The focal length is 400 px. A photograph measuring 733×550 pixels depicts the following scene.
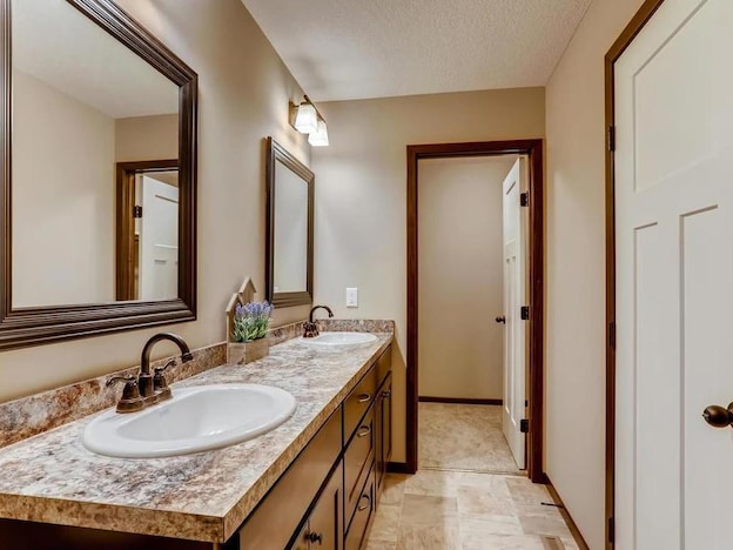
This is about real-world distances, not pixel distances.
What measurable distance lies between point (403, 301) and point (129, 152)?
70.1 inches

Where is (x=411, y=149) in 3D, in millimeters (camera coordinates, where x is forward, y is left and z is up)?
(2587, -288, 798)

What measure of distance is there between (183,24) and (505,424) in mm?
3044

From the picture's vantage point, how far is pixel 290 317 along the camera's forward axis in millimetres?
2338

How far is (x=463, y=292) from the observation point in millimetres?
3897

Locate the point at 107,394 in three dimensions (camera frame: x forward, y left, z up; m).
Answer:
(1.02, 0.65, -0.30)

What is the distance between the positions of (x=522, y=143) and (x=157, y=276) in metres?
2.15

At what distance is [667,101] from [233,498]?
4.70ft

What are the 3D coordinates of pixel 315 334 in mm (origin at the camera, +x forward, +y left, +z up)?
(2374, 300, -348)

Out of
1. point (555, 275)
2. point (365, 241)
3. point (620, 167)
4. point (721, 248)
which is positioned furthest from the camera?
point (365, 241)

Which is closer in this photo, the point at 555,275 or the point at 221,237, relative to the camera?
the point at 221,237

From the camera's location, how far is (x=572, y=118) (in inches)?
77.1

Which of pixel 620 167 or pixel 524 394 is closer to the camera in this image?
pixel 620 167

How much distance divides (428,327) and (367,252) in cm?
160

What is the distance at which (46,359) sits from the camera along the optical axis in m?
0.90

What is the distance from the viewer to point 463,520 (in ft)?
6.64

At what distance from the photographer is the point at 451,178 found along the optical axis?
3893mm

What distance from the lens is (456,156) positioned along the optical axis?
8.52 ft

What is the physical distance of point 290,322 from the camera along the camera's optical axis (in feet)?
7.65

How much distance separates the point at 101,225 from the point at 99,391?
1.38 feet

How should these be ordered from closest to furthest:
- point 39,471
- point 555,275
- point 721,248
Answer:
point 39,471, point 721,248, point 555,275

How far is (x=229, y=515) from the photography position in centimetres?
57

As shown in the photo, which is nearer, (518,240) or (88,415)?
(88,415)
